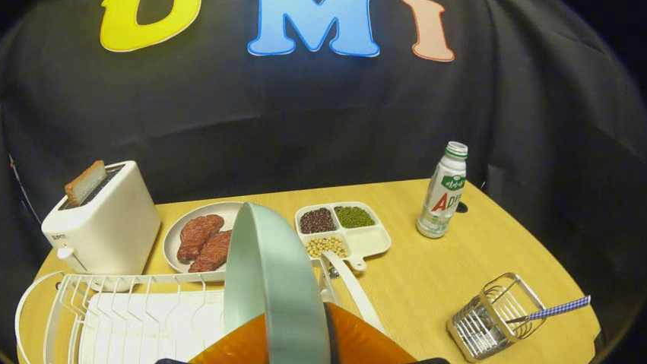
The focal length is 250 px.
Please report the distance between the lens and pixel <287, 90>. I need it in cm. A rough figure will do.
57 centimeters
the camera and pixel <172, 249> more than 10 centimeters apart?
Yes
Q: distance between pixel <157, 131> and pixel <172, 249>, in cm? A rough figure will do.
35 centimeters
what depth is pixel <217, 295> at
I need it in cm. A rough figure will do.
28 centimeters
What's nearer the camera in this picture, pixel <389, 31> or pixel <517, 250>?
Pixel <517, 250>
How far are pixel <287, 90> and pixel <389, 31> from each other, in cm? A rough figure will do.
37 centimeters
